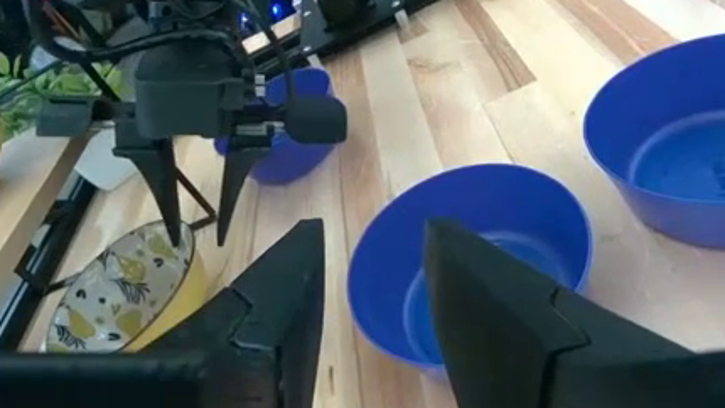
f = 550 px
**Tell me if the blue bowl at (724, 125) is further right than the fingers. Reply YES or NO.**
YES

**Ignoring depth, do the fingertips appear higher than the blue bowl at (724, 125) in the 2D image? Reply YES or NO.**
NO.

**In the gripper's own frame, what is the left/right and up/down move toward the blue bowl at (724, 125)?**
It's 21.2 centimeters to the right and 3.6 centimeters down in the gripper's frame.

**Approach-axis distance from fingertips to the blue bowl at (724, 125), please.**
Around 19.7 centimeters to go.

